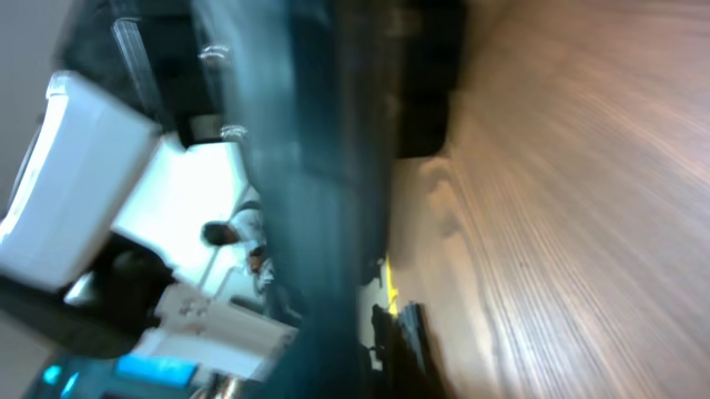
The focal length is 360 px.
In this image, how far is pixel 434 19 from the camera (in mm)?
113

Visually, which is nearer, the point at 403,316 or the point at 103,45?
the point at 103,45

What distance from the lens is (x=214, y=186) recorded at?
2782 mm

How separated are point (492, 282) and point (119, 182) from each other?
407 millimetres

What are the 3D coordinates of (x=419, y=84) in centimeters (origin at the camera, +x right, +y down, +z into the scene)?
(2.3, -3.8, 11.8)

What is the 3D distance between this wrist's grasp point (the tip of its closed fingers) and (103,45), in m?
0.170

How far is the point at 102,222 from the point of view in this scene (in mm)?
245

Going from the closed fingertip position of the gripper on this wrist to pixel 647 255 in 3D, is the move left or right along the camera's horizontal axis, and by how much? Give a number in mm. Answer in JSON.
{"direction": "right", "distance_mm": 252}

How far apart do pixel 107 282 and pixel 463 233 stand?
1.447 feet

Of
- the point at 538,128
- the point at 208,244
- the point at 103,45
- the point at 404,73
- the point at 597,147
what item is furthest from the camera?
the point at 208,244

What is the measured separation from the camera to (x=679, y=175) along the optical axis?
305 millimetres

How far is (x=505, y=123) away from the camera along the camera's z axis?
1.788ft

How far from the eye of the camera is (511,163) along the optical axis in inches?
19.63

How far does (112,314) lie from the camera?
0.288 m

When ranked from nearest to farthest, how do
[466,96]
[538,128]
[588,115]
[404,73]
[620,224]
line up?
[404,73] < [620,224] < [588,115] < [538,128] < [466,96]

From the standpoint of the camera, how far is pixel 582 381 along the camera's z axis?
12.24 inches

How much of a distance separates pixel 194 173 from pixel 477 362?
2.716 m

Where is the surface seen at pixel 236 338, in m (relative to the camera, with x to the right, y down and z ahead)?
(-0.112, 0.137, 0.351)

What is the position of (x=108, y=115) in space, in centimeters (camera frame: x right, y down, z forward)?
(-13.4, -4.6, 19.7)

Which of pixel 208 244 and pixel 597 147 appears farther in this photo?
pixel 208 244

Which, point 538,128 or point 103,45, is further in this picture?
point 538,128

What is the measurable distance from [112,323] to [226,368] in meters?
0.120

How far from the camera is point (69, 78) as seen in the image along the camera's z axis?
183 millimetres

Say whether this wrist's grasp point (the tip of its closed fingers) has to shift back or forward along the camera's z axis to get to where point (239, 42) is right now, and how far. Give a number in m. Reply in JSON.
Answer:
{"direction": "back", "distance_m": 0.039}

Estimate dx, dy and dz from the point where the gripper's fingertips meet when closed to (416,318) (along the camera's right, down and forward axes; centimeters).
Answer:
(9.8, 14.6, 44.7)

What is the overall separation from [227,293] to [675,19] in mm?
3402

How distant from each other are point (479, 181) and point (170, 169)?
2677 millimetres
